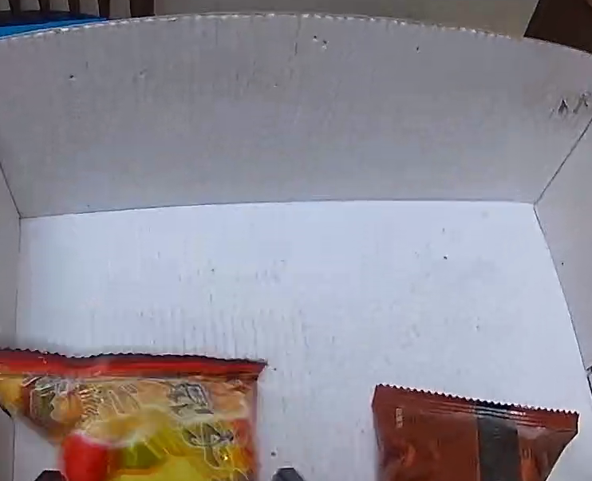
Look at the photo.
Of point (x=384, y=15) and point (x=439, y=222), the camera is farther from point (x=384, y=15).
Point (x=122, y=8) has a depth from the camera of 86 cm.
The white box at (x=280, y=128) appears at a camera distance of 25 cm.
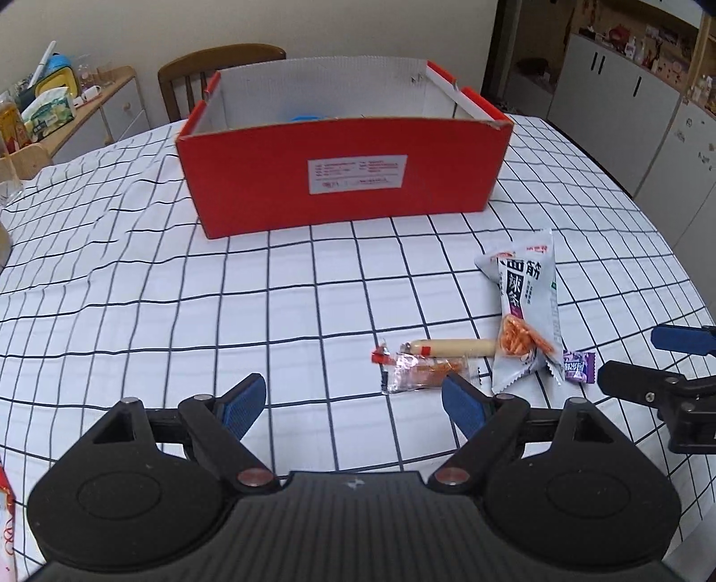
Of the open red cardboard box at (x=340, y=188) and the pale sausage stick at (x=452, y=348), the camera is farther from the open red cardboard box.
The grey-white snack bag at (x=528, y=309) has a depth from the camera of 22 cm.
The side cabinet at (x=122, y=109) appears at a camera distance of 70 cm.
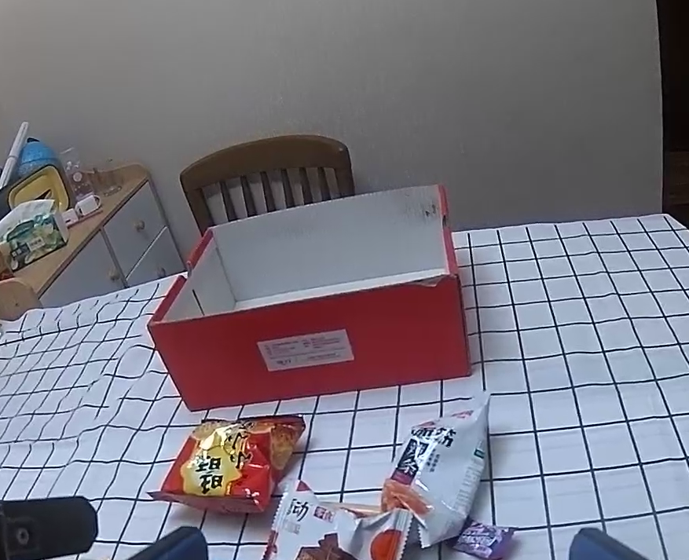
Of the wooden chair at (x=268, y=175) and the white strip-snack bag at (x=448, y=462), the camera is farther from the wooden chair.
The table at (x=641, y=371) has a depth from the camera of 46 cm.
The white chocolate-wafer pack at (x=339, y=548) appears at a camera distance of 34 cm.
